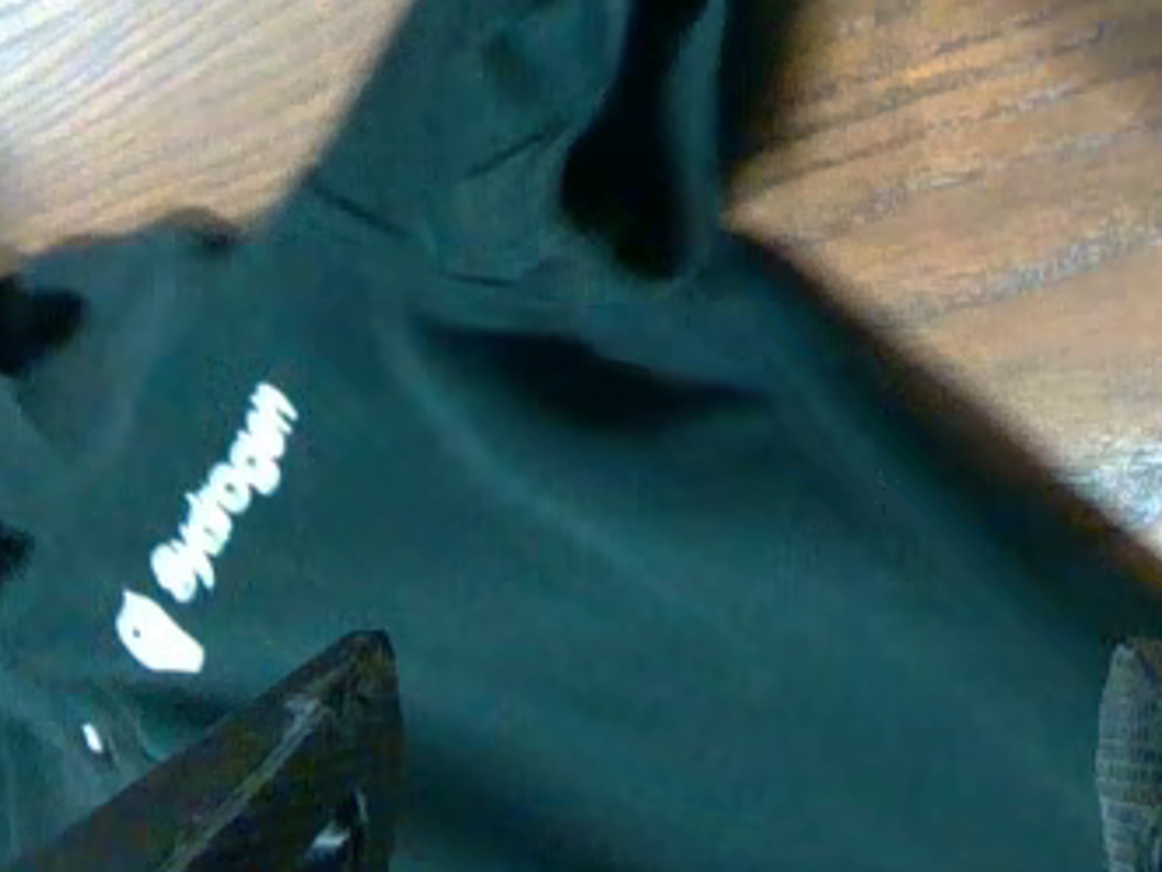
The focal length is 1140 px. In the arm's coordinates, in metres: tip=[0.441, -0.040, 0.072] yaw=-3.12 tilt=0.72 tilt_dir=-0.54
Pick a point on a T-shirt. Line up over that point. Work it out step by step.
T-shirt: at (477, 418)
Spot straight below the gripper: (1101, 529)
Gap right in the picture ~ -0.124 m
Gap up in the picture ~ 0.004 m
Picture right, in the arm's axes = (cos(yaw), sin(yaw)) = (cos(-3.12), sin(-3.12)) = (-1.000, -0.022)
Picture up, in the arm's axes = (-sin(yaw), cos(yaw)) = (0.022, -1.000)
Move = gap right * picture right + gap up * picture up = -0.124 * (-1.000, -0.022) + 0.004 * (0.022, -1.000) = (0.124, -0.001) m
New position = tip + move = (0.441, -0.040) + (0.124, -0.001) = (0.565, -0.041) m
Length of the move = sqrt(0.124**2 + (-0.001)**2) = 0.124 m
Lined up before moving (within 0.02 m)? 0.124 >= 0.02, so no
